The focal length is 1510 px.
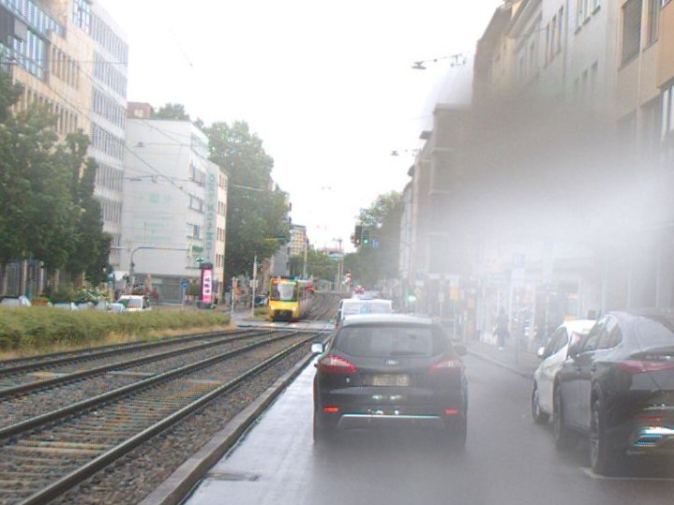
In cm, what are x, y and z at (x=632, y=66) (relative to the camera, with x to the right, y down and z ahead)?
(759, -453, 3880)

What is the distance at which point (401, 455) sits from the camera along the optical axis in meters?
16.2

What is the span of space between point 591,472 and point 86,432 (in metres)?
6.85

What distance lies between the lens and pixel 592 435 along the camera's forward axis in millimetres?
15121

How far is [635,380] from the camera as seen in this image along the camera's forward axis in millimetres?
14253

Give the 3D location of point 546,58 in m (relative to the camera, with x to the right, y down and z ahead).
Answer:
(7.59, -6.71, 54.95)

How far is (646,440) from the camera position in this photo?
14068 millimetres

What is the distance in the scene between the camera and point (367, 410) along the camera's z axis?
16.4 m

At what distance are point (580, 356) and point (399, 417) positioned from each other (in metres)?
2.24

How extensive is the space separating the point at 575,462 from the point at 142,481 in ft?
17.4

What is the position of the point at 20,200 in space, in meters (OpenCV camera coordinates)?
(-14.61, -2.28, 70.49)

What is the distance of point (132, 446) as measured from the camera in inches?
629

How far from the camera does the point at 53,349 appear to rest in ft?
130

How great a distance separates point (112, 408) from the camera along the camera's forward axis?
22.8 metres

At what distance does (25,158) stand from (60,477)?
2347 inches

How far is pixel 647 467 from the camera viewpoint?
14422 mm
